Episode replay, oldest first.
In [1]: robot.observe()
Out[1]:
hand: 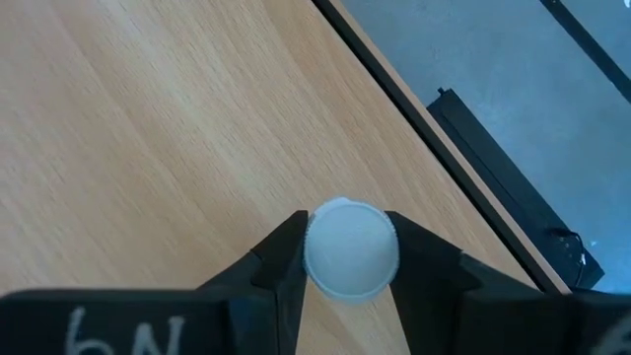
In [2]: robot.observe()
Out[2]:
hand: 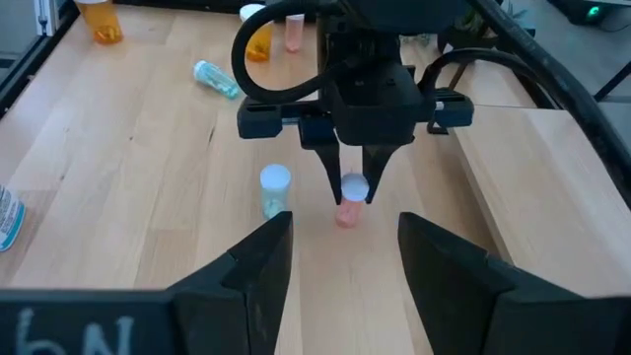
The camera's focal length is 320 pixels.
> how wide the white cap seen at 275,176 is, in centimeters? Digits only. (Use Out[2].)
2.6
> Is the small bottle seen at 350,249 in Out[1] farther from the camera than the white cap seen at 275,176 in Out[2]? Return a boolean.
False
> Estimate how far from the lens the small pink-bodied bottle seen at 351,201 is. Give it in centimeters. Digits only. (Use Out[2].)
28.8
